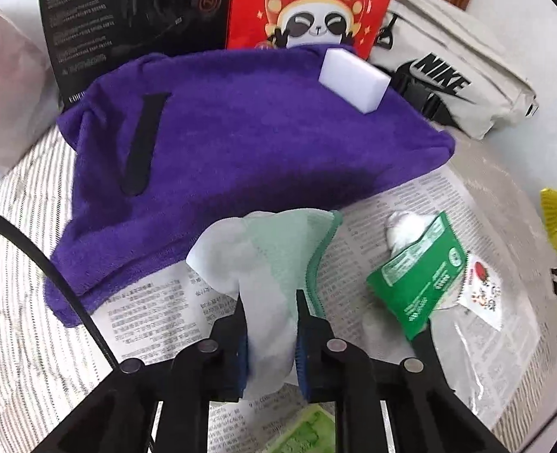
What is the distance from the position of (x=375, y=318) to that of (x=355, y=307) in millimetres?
17

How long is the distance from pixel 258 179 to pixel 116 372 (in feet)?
0.512

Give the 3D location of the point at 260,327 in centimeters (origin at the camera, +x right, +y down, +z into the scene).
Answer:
(-0.7, 4.1, 9.7)

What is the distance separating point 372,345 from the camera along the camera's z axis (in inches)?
5.53

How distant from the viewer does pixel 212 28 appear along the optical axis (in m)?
0.220

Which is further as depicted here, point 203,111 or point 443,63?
point 443,63

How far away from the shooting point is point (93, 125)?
0.157 meters

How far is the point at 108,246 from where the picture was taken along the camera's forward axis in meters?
0.108

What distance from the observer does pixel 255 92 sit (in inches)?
9.88

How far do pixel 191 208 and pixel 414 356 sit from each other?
0.170 m

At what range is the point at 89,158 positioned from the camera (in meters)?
0.138

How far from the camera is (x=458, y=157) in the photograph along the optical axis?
288 millimetres

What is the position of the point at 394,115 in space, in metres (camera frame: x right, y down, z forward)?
(0.139, -0.132, 0.260)

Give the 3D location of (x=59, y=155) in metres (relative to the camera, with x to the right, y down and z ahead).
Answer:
(-0.215, -0.073, 0.174)

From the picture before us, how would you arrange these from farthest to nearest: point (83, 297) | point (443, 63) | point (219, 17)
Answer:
point (443, 63) → point (219, 17) → point (83, 297)

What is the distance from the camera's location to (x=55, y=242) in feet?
0.444

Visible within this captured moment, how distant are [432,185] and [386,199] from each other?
0.254 ft

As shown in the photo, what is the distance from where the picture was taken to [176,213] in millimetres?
124

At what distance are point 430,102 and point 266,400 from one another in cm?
41.9

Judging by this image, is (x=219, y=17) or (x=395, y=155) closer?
(x=395, y=155)

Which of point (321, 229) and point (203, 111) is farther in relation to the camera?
point (203, 111)

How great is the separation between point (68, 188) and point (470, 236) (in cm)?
38.0

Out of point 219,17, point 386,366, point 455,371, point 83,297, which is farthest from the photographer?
point 219,17
